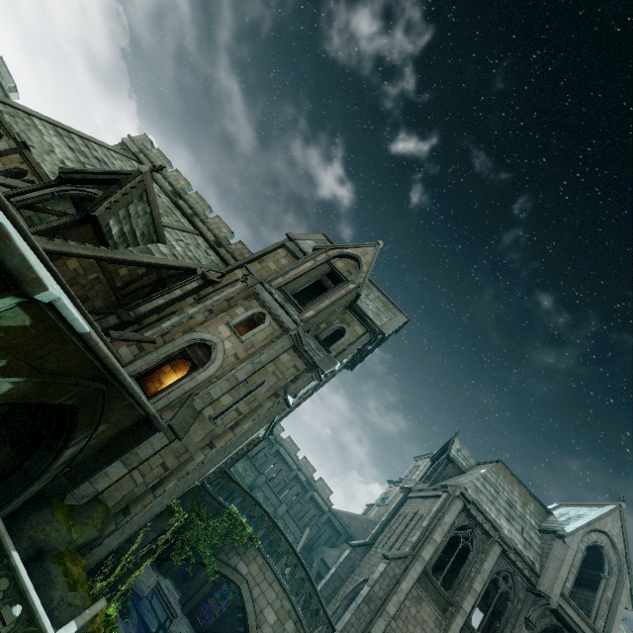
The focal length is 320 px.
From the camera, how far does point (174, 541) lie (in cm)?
1470

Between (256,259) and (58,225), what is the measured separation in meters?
10.7

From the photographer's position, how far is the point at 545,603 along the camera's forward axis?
1880 centimetres

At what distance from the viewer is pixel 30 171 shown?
16.2m

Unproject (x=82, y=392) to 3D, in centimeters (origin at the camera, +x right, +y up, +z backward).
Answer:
(-538, -174, -727)

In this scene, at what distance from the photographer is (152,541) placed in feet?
43.1

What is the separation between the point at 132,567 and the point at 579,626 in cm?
2506

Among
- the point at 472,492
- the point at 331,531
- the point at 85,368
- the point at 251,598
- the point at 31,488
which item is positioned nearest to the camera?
the point at 85,368

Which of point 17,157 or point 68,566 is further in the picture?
point 17,157

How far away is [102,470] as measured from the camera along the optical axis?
1163cm

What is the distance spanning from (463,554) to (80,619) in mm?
27606

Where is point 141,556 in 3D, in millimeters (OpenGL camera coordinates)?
(-7063, -9704, -12805)

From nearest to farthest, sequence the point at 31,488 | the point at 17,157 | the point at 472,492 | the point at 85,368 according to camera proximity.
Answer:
1. the point at 85,368
2. the point at 31,488
3. the point at 17,157
4. the point at 472,492

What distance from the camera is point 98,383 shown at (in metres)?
7.69

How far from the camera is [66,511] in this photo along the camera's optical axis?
1080 centimetres

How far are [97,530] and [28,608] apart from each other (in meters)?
3.85

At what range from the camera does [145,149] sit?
26828mm

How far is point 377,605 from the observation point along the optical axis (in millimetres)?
17625

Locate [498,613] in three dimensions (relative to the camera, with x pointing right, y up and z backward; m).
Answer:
(12.45, -20.28, -21.59)

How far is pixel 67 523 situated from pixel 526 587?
25.8 metres

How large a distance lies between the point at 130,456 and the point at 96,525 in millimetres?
2281

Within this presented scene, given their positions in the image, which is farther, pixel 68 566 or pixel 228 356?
pixel 228 356

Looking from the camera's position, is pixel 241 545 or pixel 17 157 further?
pixel 17 157
